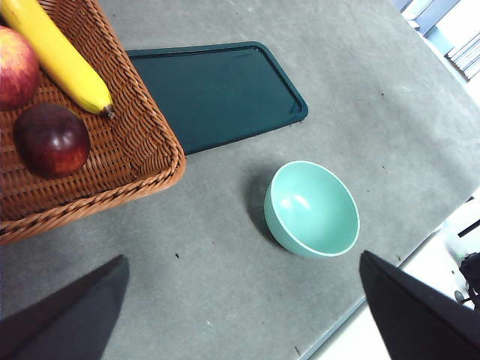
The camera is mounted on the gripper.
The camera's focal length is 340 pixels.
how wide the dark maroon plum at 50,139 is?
6.0 centimeters
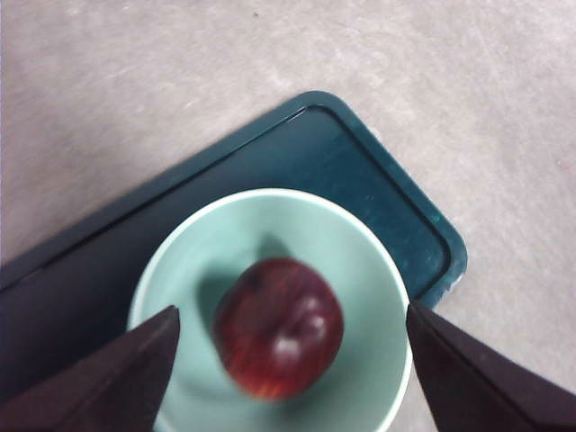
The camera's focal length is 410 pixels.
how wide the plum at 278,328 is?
5.7 centimeters
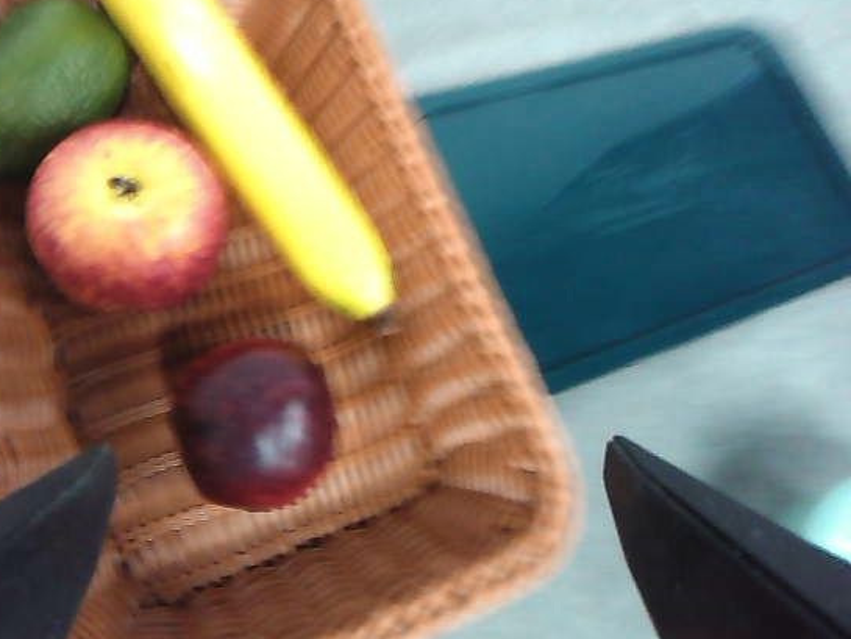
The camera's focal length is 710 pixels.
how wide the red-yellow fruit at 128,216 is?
6.8 centimeters
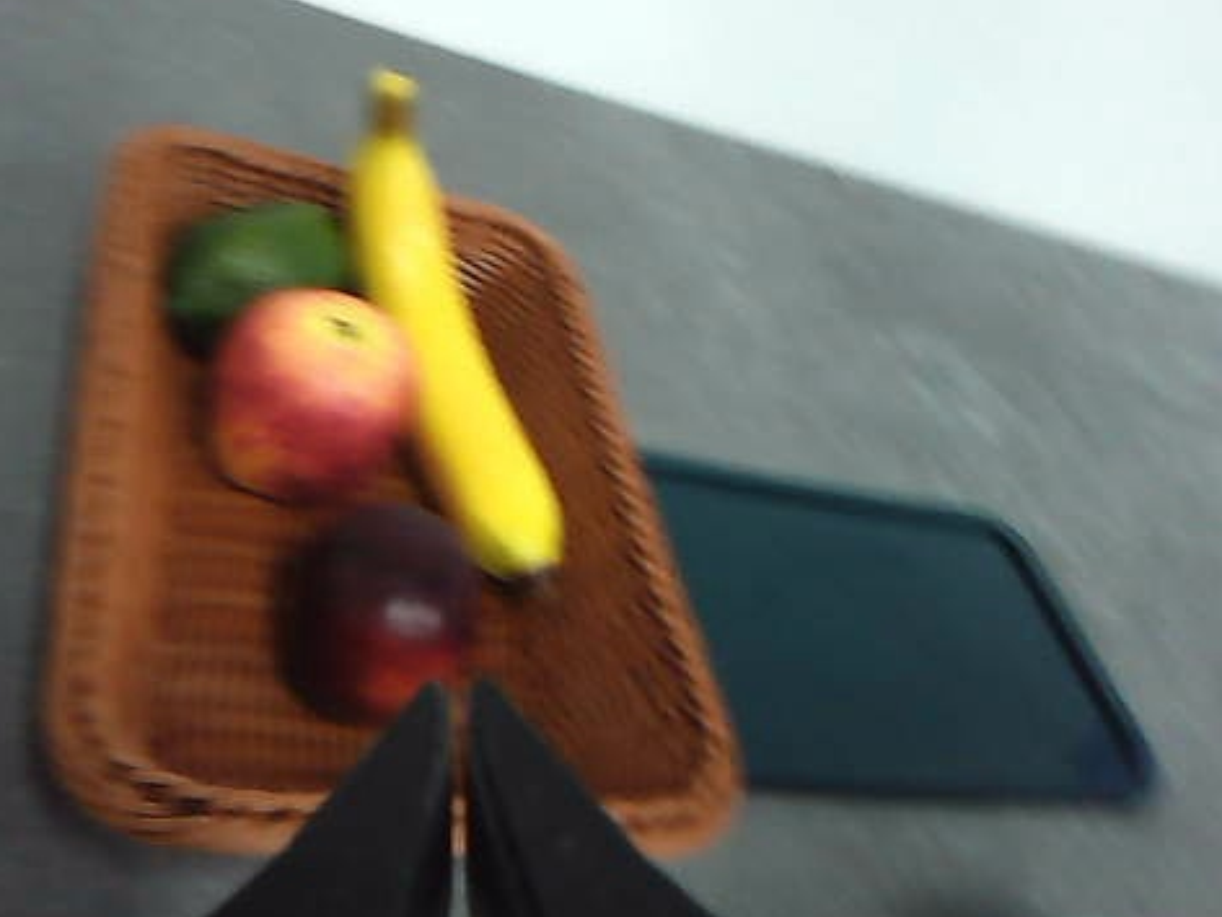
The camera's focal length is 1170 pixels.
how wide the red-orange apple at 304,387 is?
6.7 centimeters
